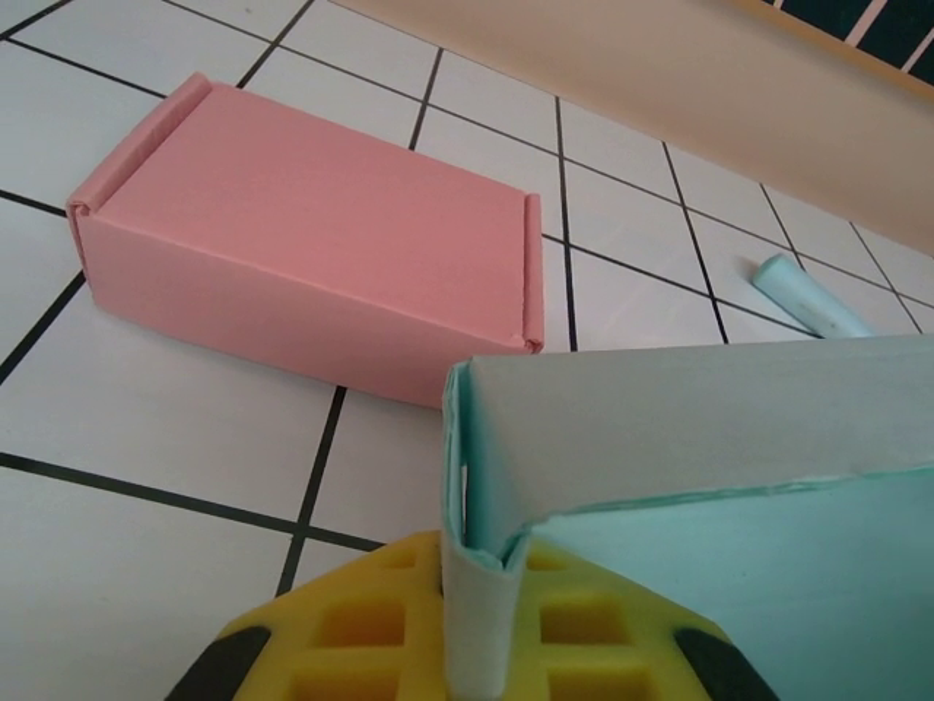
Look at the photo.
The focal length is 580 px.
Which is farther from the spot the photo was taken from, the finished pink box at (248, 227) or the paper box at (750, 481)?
The finished pink box
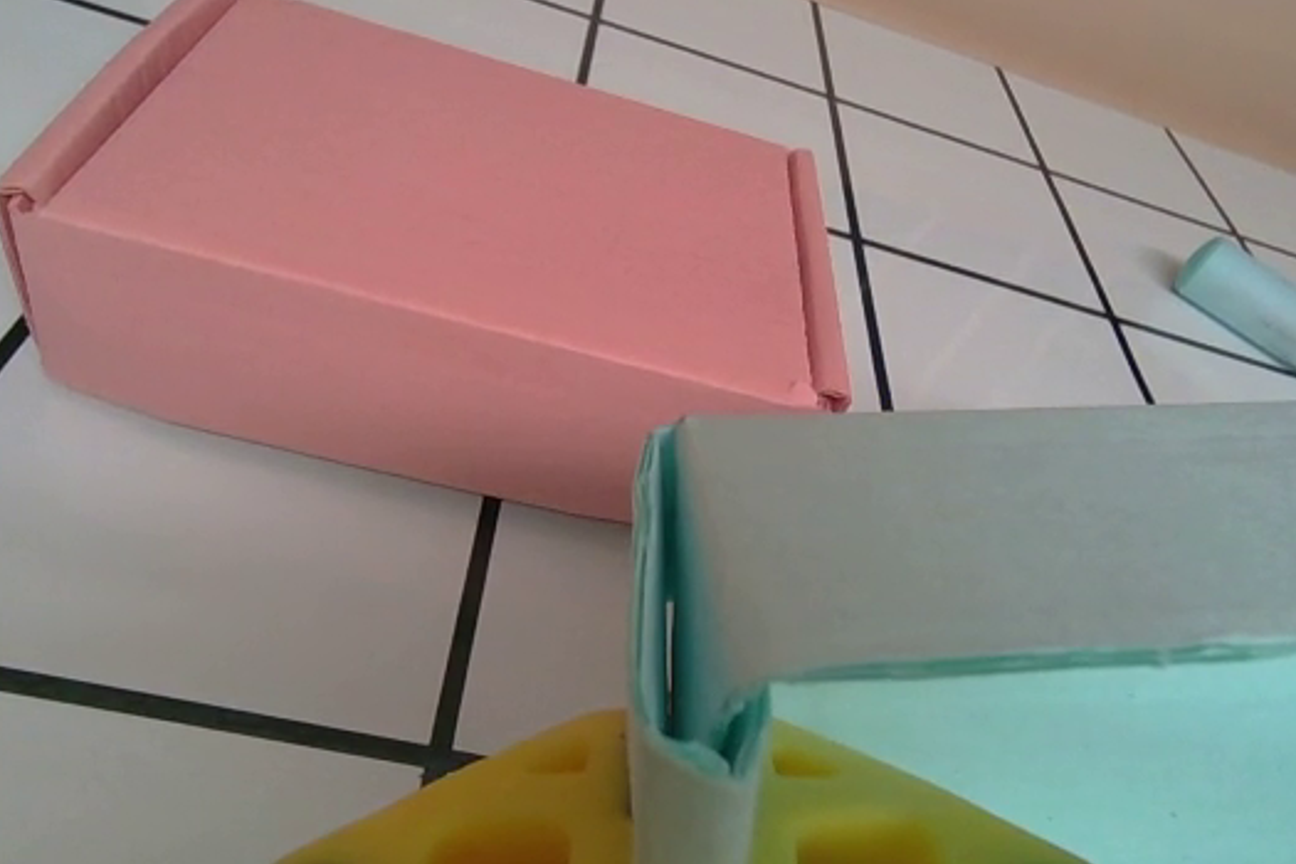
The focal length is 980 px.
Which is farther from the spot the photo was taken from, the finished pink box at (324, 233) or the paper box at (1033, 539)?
The finished pink box
